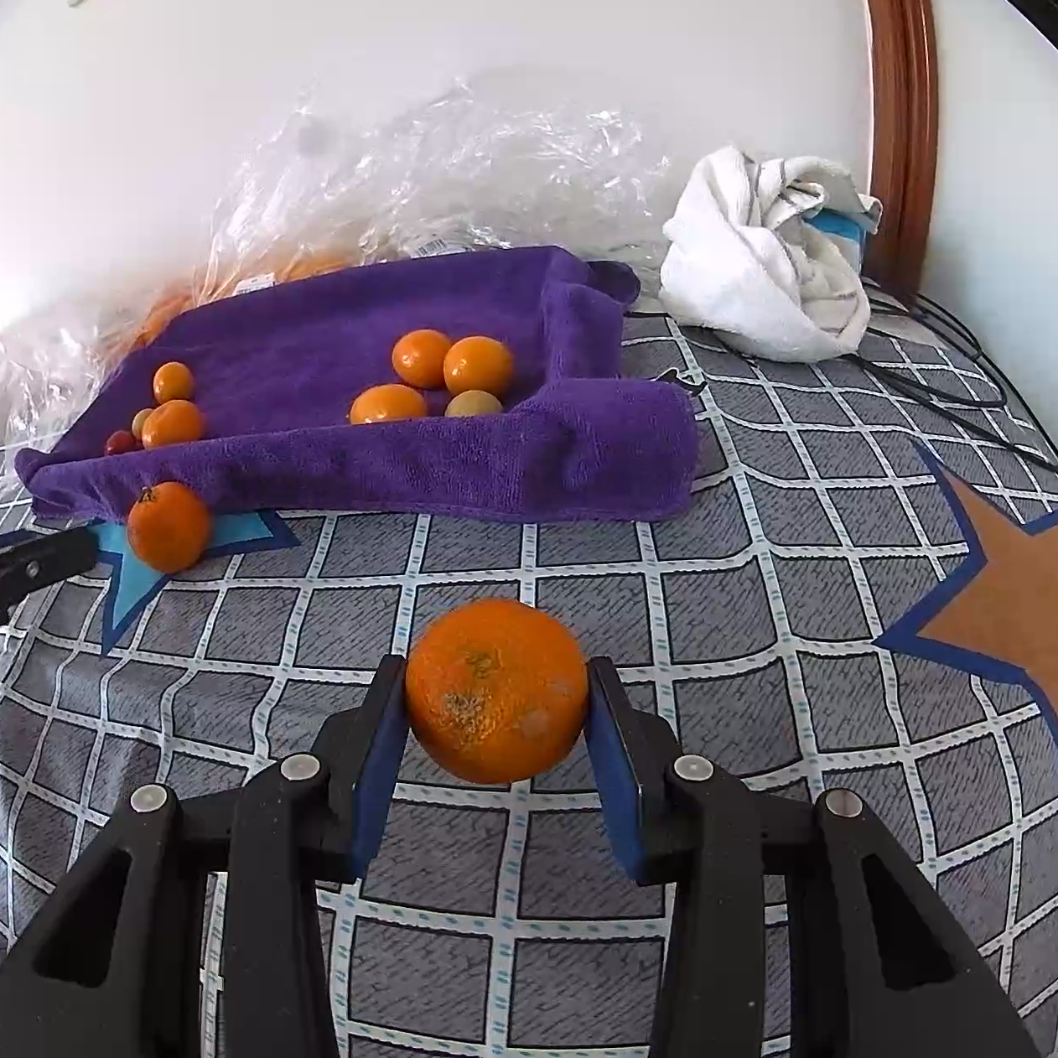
1. From the purple towel @ <581, 443> to the white cloth @ <749, 268>: what is the 3D move in camera-relative left/right, up/down and forward/back?
10.1 cm to the right; 10.7 cm up; 4.1 cm forward.
2. With respect to the white cloth @ <749, 268>, where is the mandarin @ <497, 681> in depth from the camera: farther or closer?
Closer.
3. Horizontal position check: is the mandarin right or left of the white cloth @ <749, 268> in the image?
Left.
4. Would a finger opening of 7 cm be too small for the mandarin? Yes or no?
No.
5. Within the camera frame, is the mandarin situated up or down from the purple towel @ <581, 443>?
Down.
